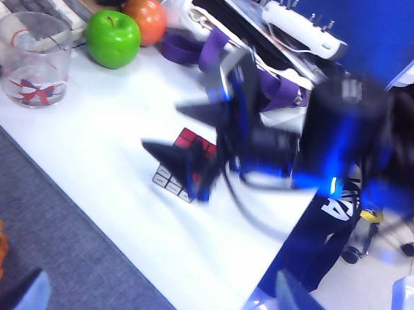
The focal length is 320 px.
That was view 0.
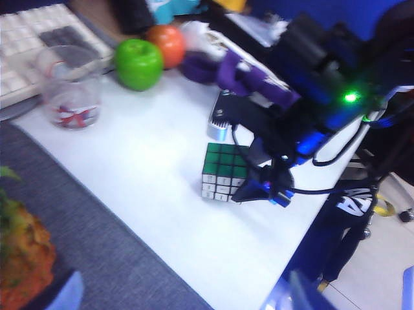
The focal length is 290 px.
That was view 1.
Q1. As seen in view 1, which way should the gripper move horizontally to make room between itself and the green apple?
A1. Right.

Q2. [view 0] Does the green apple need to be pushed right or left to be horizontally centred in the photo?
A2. Right.

